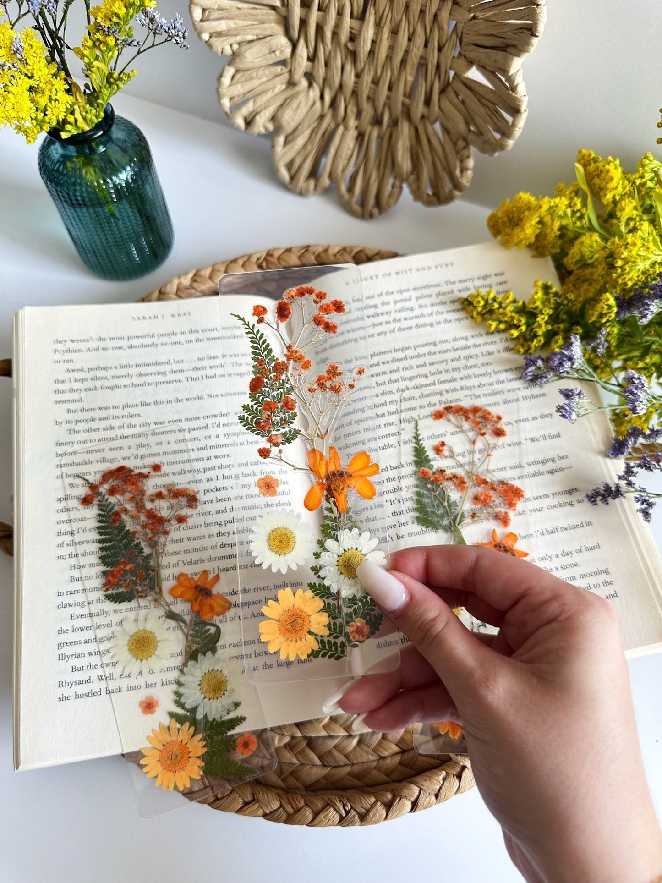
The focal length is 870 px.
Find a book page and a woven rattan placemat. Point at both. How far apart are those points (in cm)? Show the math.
Book page: at (50, 552), depth ≈ 39.5 cm
Woven rattan placemat: at (325, 744), depth ≈ 38.6 cm
Offset across the image ≈ 15.1 cm
Depth offset = 39.5 − 38.6 = 0.9 cm
Straight-line distance = √(offset across the image² + depth offset²) = √(15.1² + 0.9²) = 15.1 cm
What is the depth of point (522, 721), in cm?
31.5
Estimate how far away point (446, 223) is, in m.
0.501
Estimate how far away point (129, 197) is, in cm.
42.7
